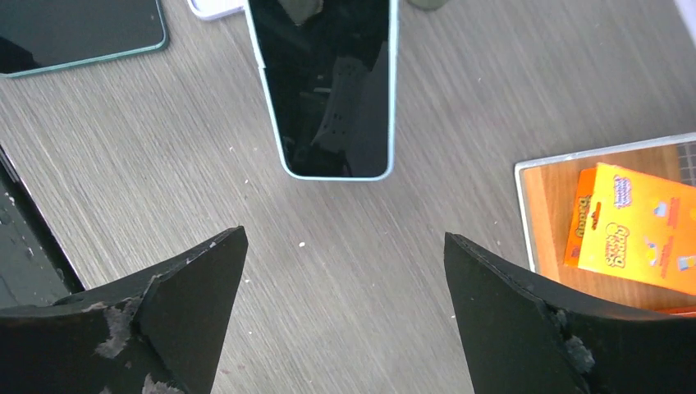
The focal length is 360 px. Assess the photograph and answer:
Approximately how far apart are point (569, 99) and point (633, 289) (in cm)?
21.9

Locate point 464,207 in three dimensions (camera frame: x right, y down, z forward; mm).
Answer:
(119, 10, 372)

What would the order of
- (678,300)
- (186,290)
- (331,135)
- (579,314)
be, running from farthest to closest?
(678,300)
(331,135)
(186,290)
(579,314)

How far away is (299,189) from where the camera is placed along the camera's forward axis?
1.141 ft

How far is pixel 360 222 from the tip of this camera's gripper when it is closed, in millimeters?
207

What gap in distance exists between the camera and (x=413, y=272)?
36.3cm

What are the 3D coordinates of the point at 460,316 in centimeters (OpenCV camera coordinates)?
(4.0, 4.2, 12.7)

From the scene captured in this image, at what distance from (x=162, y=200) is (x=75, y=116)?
10.7 cm

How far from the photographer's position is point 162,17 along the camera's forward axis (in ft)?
1.075

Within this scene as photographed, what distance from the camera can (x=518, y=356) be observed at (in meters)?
0.084

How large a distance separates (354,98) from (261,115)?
0.173m

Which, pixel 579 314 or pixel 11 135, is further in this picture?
pixel 11 135

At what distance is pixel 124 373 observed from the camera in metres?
0.071

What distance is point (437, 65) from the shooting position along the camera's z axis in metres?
0.370

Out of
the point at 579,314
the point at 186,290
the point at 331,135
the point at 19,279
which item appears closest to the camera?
the point at 579,314

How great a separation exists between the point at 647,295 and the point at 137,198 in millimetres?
535

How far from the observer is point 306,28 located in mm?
174

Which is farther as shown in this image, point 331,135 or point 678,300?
point 678,300

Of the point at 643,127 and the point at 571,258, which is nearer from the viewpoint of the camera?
the point at 571,258

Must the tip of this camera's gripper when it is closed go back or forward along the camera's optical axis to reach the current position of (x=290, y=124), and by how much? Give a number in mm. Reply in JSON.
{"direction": "forward", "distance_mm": 62}

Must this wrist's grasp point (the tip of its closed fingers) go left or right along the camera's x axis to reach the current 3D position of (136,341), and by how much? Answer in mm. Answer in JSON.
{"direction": "left", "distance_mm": 42}

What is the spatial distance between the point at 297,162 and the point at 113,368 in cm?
17.2

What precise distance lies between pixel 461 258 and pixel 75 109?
1.192 ft

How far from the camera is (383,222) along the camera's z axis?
1.179 ft

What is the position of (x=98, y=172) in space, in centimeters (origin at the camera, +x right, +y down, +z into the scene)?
(-23.0, -2.3, 32.2)

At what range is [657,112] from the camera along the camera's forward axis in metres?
0.407

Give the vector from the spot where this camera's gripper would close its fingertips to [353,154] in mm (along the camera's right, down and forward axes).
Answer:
(5, -44, 73)
